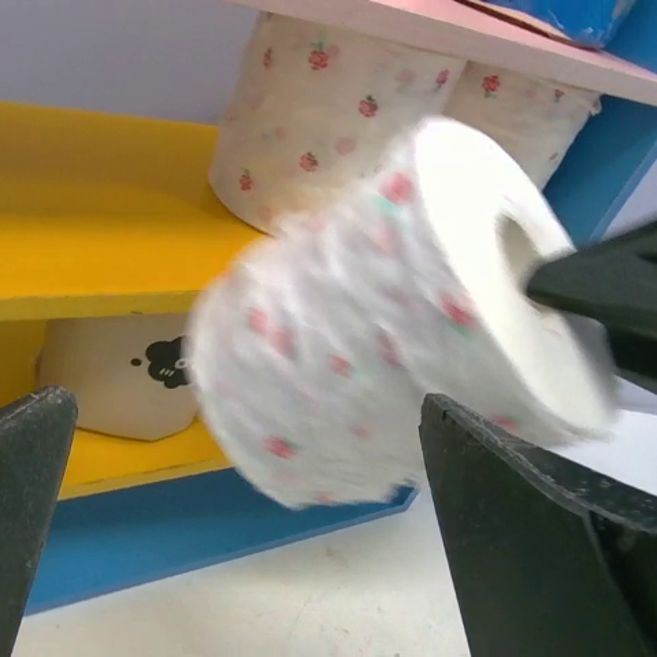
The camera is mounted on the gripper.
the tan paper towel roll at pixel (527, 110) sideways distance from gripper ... Right by 149 mm
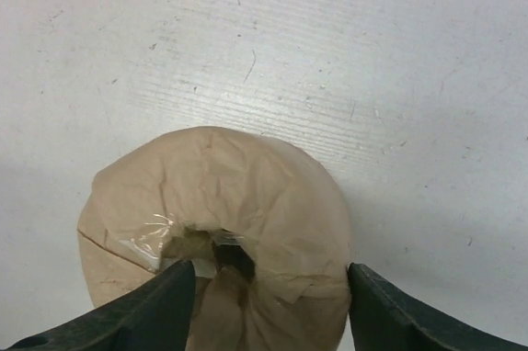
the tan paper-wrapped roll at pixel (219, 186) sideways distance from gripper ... Left by 16 mm
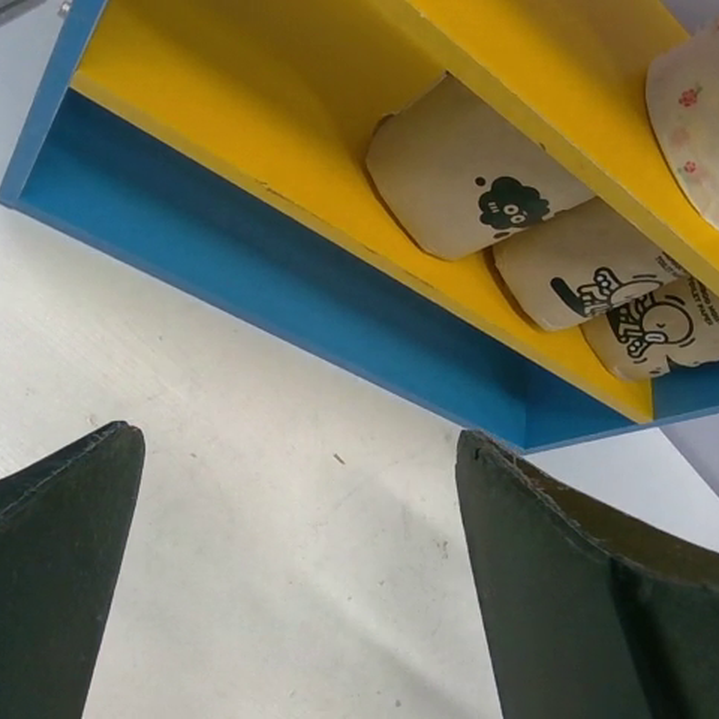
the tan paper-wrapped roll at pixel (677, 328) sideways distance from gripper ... Right by 256 mm
